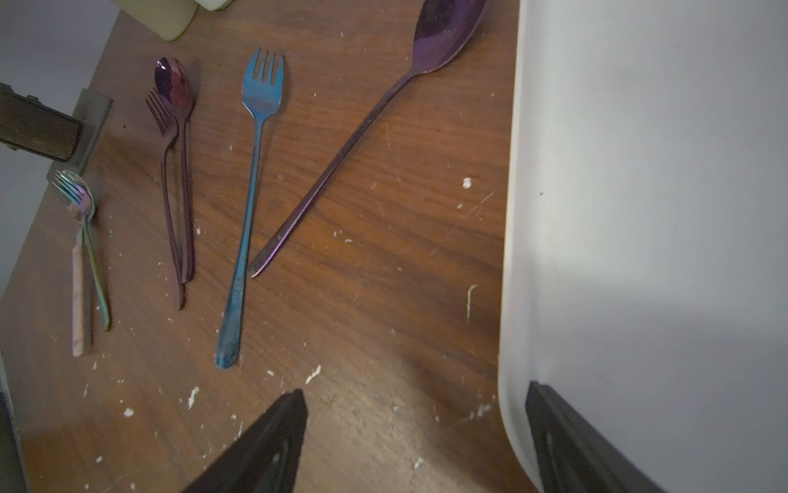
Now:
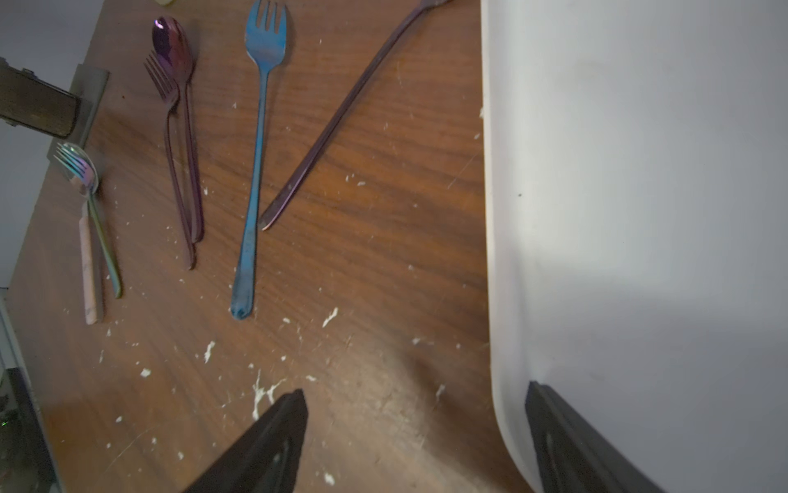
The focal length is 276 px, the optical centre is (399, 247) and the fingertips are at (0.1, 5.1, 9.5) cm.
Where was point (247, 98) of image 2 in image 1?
[243, 141]
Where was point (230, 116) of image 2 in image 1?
[225, 158]
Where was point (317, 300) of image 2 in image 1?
[301, 356]
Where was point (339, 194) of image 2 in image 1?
[326, 248]
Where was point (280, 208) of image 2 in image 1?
[269, 257]
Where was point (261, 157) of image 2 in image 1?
[253, 204]
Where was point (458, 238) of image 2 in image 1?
[440, 306]
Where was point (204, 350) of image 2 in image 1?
[188, 395]
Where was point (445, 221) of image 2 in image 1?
[428, 288]
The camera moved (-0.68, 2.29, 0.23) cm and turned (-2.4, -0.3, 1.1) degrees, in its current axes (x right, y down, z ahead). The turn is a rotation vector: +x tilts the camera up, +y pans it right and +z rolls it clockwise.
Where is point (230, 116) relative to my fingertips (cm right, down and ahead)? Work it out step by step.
Match in image 1: (225, 158)
Lens distortion: small, but non-square pixels can throw off triangulation
Depth ≈ 22.4 cm
Right of the camera ≈ -13.8 cm
Down from the camera ≈ -9.9 cm
From the fingertips = (right, down, depth) - fingertips = (-13.8, -9.9, 22.4) - (0.1, 5.1, 9.5) = (-13.9, -15.0, 12.9) cm
If I closed now, would that point be between the fingertips? no
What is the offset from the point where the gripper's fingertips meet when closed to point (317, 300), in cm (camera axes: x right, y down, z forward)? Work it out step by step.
Match in image 1: (301, 356)
Lens distortion: small, but non-square pixels can throw off triangulation
Depth ≈ 15.3 cm
Right of the camera ≈ -4.6 cm
Down from the camera ≈ 2.7 cm
From the fingertips = (right, down, depth) - fingertips = (-4.6, 2.7, 15.3) - (0.1, 5.1, 9.5) = (-4.7, -2.4, 5.8) cm
If I closed now, would that point be between the fingertips? no
